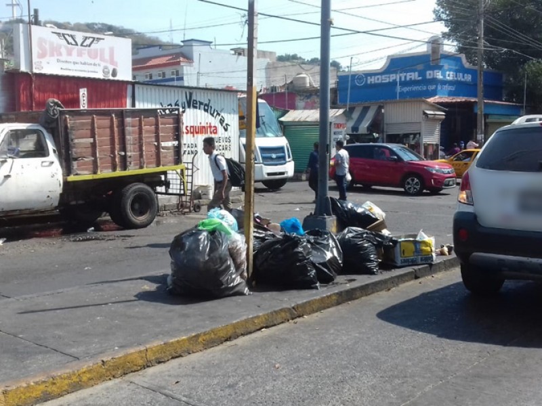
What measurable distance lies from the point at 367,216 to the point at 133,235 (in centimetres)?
477

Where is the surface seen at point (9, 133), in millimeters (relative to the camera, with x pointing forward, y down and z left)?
(10719, -1149, 4332)

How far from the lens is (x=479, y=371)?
498 cm

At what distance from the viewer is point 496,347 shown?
5.55 meters

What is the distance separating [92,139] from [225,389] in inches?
316

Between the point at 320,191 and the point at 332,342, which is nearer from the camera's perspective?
the point at 332,342

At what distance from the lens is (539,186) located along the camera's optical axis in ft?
19.3

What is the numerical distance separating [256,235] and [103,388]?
3534mm

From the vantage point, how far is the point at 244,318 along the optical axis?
5926 millimetres

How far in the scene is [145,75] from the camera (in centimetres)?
6003

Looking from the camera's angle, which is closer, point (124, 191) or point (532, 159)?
point (532, 159)

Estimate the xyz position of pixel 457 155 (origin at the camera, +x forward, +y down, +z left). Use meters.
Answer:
(26.12, -1.93, -7.53)

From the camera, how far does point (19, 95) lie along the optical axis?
1487cm

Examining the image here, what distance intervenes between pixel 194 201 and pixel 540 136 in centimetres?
1043

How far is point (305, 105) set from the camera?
42.3 meters

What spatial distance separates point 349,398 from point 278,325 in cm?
184

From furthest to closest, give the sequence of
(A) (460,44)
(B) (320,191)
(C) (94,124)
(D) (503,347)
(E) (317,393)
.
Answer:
(A) (460,44) → (C) (94,124) → (B) (320,191) → (D) (503,347) → (E) (317,393)

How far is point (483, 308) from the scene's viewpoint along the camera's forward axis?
6.82 m

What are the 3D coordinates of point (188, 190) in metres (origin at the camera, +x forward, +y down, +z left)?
(15.98, -0.31, 2.05)

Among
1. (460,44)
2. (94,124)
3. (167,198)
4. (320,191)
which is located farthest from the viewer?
(460,44)

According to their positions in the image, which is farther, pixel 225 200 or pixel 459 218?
pixel 225 200

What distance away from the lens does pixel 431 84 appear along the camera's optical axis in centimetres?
3641

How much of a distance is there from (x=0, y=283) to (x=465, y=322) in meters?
5.35
